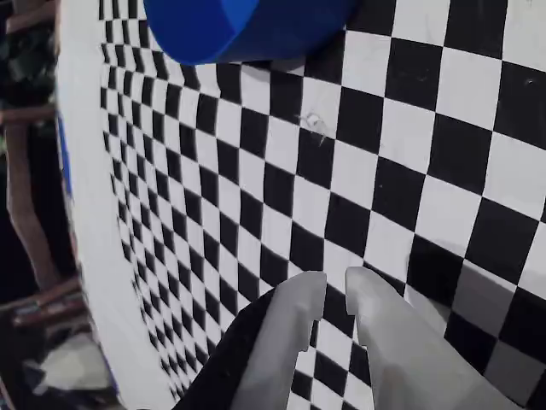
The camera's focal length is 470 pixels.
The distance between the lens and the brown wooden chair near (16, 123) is 67.9 cm.
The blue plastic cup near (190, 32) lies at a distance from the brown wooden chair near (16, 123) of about 69.5 cm.
